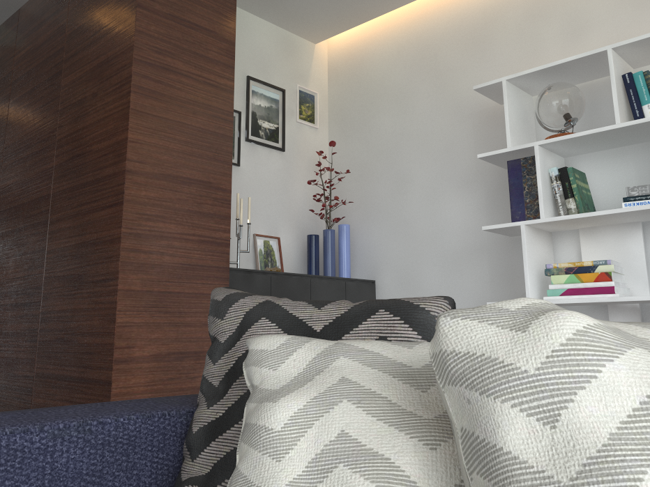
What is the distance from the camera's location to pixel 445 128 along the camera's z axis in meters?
3.51

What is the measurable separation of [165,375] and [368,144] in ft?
6.54

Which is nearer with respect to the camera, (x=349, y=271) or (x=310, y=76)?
(x=349, y=271)

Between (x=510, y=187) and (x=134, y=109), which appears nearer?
(x=134, y=109)

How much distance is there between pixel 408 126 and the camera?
3694 millimetres

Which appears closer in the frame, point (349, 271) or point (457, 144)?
point (457, 144)

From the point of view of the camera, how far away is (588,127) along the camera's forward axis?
2952mm

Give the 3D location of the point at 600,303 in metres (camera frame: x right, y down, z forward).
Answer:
(1.18, 0.25, 2.67)

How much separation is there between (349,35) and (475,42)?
101 cm

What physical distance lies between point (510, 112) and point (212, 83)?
1.44m

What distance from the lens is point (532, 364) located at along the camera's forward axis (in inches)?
21.3

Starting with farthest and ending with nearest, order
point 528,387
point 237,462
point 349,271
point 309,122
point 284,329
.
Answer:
point 309,122, point 349,271, point 284,329, point 237,462, point 528,387

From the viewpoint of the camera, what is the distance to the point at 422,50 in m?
3.67

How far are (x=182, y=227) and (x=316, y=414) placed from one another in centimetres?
212

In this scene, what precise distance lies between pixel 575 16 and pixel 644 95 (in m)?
0.69

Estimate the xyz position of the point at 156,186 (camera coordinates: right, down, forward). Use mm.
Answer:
(-719, -244, 2617)

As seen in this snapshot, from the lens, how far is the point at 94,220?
2650mm

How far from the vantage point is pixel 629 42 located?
8.37 ft

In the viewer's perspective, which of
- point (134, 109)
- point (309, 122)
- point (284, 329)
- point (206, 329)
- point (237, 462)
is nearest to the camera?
point (237, 462)

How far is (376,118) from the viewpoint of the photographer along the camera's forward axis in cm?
387

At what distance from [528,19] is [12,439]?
10.5ft

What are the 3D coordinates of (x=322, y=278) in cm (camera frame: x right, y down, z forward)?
(-1, 19, 341)

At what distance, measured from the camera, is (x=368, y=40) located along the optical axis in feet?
13.1
